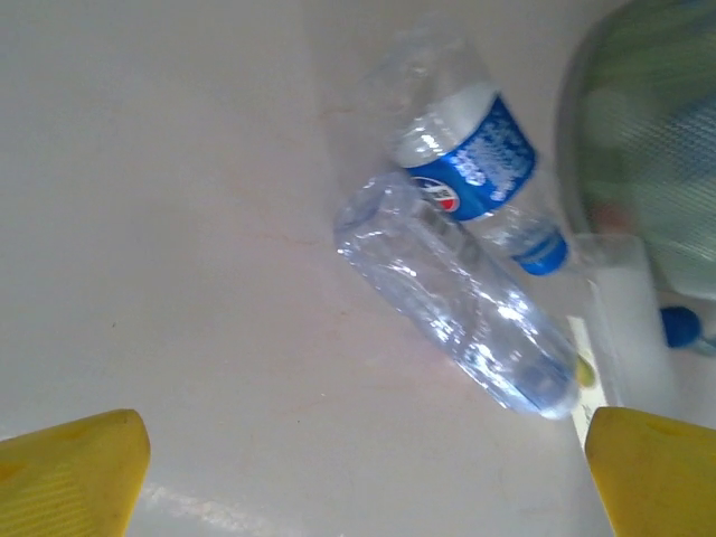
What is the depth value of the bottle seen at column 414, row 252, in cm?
19.9 centimeters
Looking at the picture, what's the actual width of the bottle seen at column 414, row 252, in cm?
5.2 centimeters
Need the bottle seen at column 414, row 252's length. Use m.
0.183 meters
